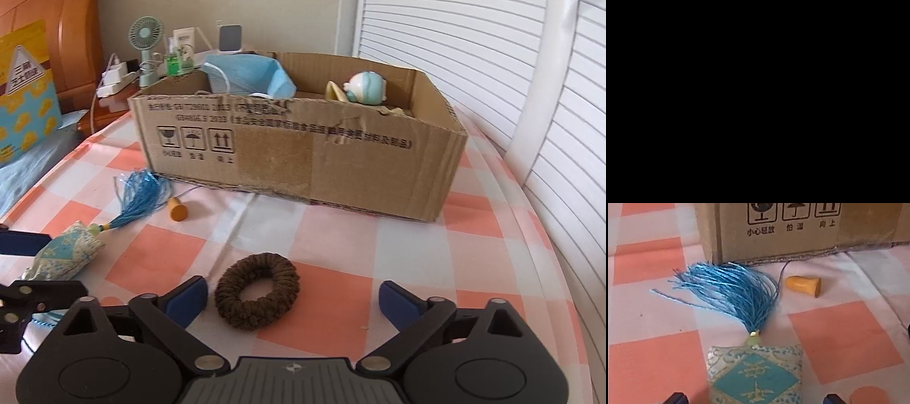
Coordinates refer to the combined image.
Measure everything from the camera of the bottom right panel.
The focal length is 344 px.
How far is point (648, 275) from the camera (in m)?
0.239
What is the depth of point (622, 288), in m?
0.228
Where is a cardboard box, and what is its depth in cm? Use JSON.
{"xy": [834, 204], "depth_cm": 22.9}
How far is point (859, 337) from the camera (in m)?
0.201
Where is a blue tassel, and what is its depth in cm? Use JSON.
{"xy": [735, 293], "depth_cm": 22.3}
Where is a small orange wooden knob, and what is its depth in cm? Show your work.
Location: (804, 286)
Opposite edges: (783, 284), (821, 287)
Apparent size = √((821 - 783)² + (287 - 284)²) = 38 px
Actual size ≈ 2.6 cm
Depth = focal length × actual size / apparent size = 344 × 2.6 / 38 = 23.5 cm
